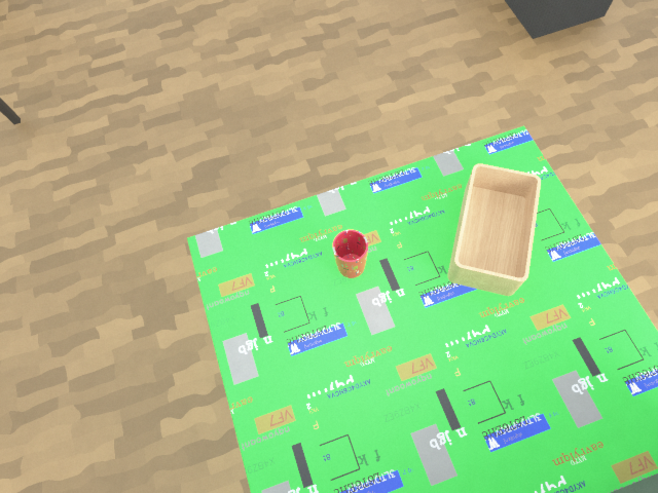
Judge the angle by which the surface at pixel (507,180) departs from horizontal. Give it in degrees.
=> 90 deg
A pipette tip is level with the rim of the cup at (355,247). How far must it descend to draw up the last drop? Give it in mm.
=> 97 millimeters
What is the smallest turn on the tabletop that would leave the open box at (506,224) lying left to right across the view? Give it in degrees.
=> 74 deg
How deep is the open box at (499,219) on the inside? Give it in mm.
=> 78 millimeters
